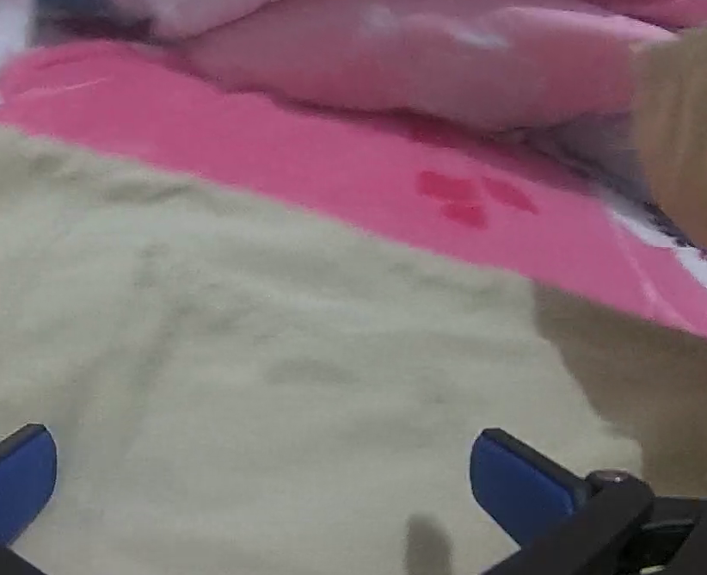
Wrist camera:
Relative to the camera, point (121, 297) sits at a depth of 178 millimetres.
The camera sees point (117, 455) at a depth of 141 millimetres.
Seen from the camera, point (363, 565) lies at a depth of 149 millimetres.
Measured from the camera, point (491, 340) is 250 millimetres away.
